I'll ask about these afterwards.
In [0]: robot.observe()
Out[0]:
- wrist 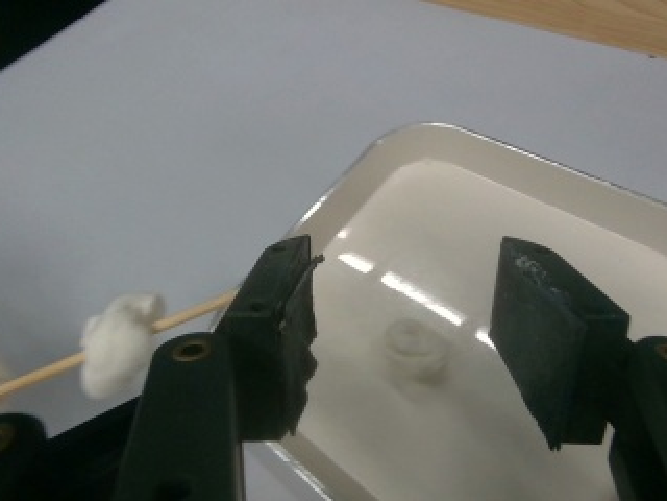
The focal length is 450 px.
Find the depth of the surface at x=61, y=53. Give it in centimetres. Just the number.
36.3
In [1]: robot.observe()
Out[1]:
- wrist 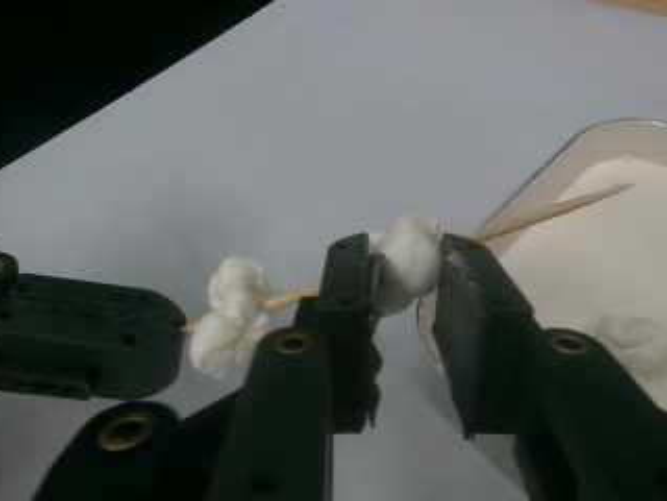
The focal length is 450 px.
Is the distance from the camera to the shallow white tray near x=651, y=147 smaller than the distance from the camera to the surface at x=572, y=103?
Yes.
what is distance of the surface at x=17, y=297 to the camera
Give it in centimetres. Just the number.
11.2
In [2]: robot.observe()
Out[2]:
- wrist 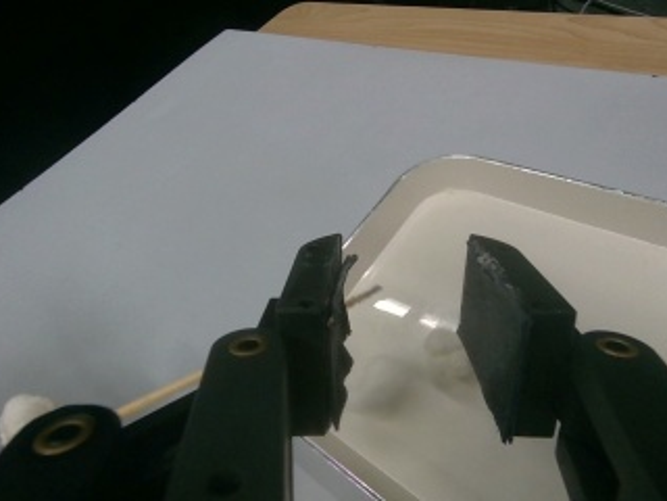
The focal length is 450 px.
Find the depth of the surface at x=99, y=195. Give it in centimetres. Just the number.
35.1
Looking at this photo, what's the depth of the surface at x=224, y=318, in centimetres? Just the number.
23.4
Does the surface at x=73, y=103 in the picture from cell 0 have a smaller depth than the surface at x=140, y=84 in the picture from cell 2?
Yes.
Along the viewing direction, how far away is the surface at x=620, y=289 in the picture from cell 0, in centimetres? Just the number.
16.4
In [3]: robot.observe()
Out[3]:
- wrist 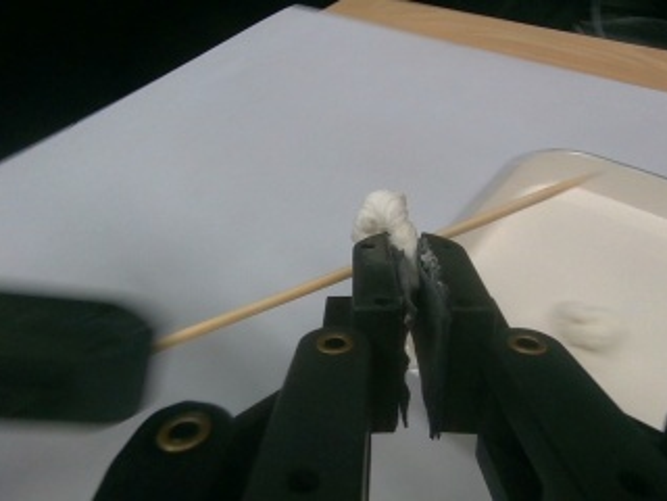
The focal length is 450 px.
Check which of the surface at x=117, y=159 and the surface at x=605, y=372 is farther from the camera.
surface at x=117, y=159
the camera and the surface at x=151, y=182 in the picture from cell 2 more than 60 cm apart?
No.
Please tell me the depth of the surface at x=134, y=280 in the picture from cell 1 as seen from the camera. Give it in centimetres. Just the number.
24.9
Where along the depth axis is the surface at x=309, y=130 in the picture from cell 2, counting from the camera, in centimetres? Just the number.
31.5
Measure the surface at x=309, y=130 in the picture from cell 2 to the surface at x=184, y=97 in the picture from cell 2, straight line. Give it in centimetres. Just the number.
15.9
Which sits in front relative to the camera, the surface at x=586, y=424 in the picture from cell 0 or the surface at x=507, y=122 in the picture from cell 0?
surface at x=586, y=424 in the picture from cell 0
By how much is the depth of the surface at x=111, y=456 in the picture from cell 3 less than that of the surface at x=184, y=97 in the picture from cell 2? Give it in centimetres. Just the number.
22.4
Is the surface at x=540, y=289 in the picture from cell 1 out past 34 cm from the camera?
No.
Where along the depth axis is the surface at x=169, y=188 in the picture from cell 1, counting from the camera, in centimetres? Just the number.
29.0
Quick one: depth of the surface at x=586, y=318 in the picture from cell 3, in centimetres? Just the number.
18.4
